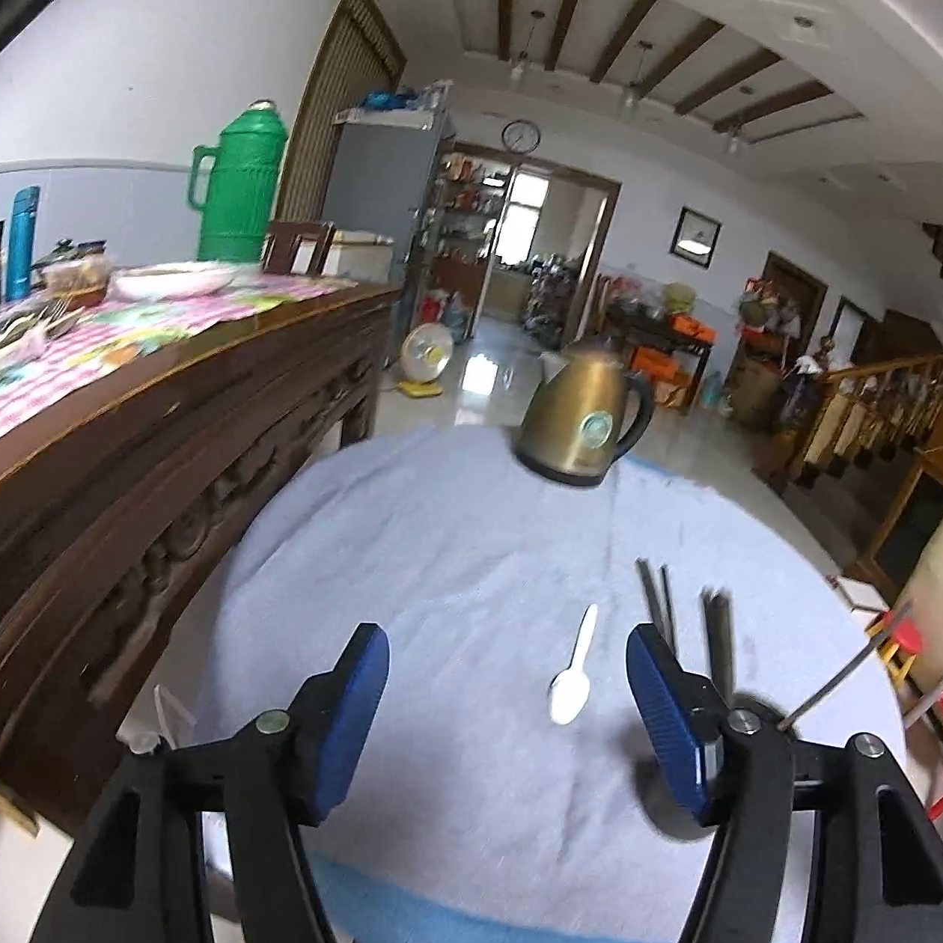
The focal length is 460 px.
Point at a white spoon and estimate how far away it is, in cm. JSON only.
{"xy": [569, 691], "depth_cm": 38.4}
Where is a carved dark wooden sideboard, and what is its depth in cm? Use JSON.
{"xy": [136, 535], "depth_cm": 25.1}
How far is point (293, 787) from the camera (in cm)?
6.1
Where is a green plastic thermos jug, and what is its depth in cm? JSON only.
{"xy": [248, 211], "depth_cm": 57.2}
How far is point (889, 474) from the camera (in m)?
2.422
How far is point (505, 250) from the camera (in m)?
4.214
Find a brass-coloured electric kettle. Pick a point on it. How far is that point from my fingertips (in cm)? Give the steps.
Where the fingertips would meet: pixel (500, 633), depth ≈ 13.1 cm
Brass-coloured electric kettle: pixel (569, 441), depth ≈ 69.4 cm
Ahead = object depth - fingertip depth = 69.4 - 13.1 = 56.3 cm
Right of the fingertips ≈ 10.4 cm
Down from the fingertips ≈ -14.5 cm
Distance = √(ahead² + right² + down²) = √(56.3² + 10.4² + (-14.5)²) = 59.1 cm
